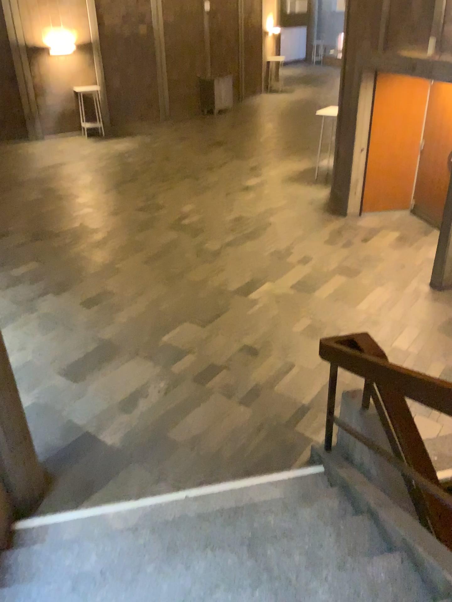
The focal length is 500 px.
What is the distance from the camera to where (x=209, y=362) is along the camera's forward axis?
180 inches

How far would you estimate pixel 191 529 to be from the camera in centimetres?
272

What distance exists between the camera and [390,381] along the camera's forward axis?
7.34 ft

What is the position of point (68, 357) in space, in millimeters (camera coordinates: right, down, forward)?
(-1457, 586, 4652)

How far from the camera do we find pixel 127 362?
4.59 meters

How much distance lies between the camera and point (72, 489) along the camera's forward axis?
327 centimetres

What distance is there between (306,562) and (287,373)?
7.08ft

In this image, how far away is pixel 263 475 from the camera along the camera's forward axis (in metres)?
3.38

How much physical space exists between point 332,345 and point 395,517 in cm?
101

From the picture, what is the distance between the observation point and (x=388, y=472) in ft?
9.84

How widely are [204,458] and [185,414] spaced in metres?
0.50

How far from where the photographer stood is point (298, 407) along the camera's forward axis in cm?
401

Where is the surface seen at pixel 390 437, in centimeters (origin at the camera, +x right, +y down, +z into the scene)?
(100, 86, 302)

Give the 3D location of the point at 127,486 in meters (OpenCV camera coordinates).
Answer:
(-0.65, 1.27, 3.31)

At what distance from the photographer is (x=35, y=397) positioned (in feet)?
13.6

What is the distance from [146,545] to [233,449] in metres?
1.14

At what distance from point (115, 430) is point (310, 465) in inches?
58.4

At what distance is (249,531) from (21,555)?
1238mm
